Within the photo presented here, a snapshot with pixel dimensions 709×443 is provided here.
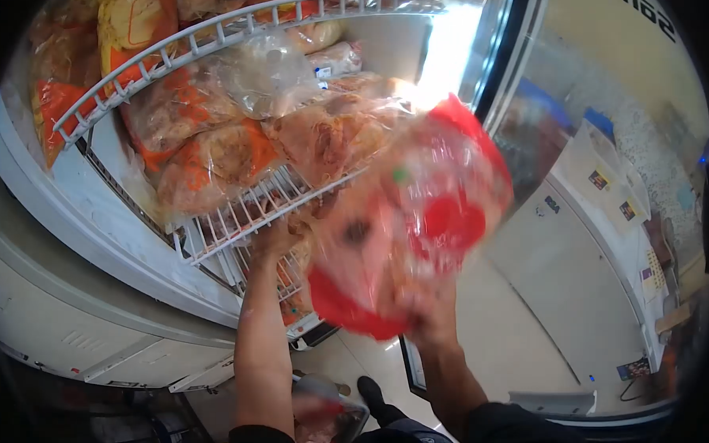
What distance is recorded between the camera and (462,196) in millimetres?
194

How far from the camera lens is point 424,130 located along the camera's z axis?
8.26 inches

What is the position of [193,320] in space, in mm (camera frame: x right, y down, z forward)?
(-295, 183, 349)

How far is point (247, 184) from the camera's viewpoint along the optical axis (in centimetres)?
31.3

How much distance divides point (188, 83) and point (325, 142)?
211 millimetres

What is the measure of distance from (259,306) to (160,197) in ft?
0.704

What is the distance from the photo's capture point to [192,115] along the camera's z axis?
250mm

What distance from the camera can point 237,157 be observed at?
1.005 ft

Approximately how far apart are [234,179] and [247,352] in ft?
0.755

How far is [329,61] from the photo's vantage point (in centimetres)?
39.3

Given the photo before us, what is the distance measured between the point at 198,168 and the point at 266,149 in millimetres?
102

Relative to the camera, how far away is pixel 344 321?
0.177 meters

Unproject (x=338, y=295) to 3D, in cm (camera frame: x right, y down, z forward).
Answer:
(-1.2, 5.5, 17.6)

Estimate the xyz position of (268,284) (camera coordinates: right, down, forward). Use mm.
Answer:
(-133, 99, 355)

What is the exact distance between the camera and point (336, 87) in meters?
0.364

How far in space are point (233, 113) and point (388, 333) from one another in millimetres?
332

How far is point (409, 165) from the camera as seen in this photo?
199 millimetres
